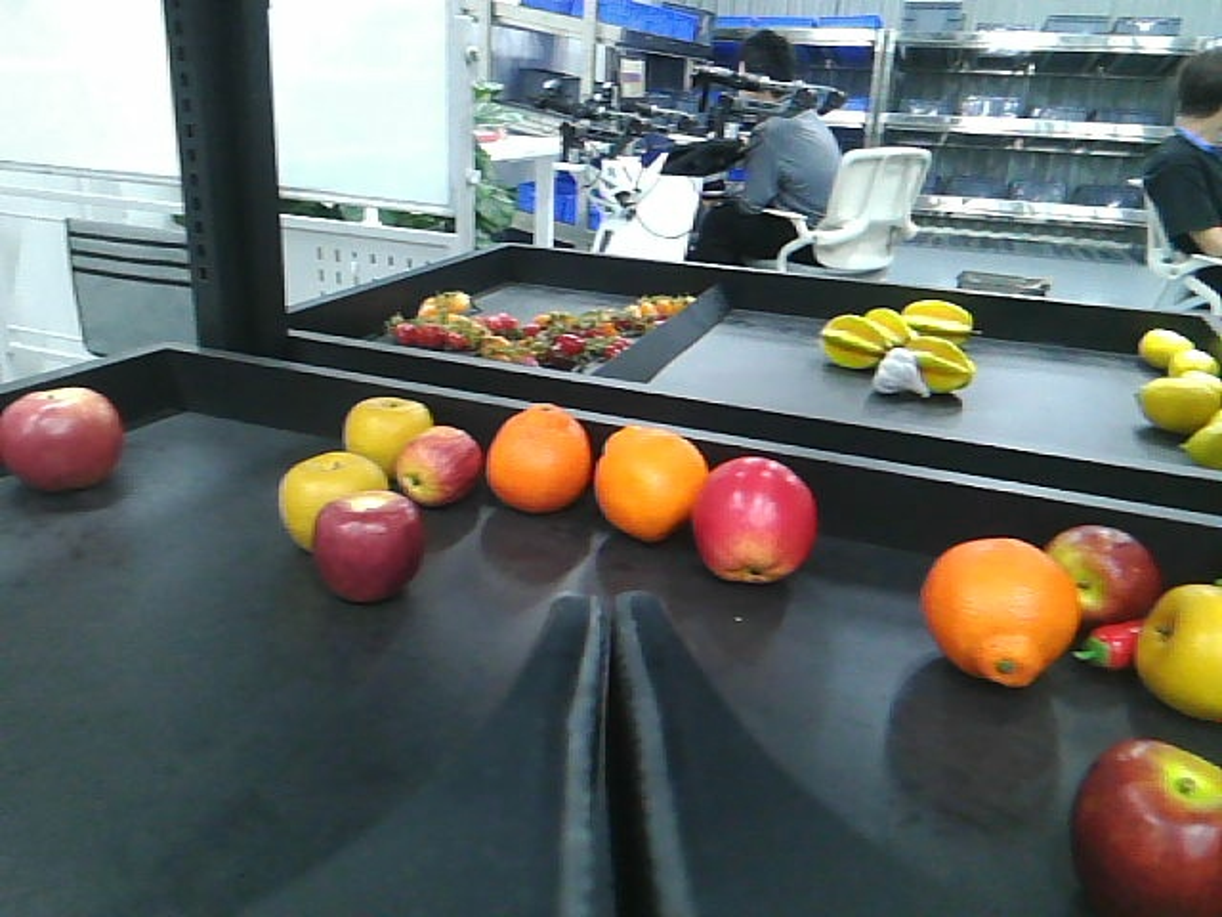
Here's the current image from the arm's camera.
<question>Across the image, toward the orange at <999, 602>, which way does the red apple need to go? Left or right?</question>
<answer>right</answer>
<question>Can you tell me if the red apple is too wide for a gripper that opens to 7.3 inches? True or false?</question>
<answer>false</answer>
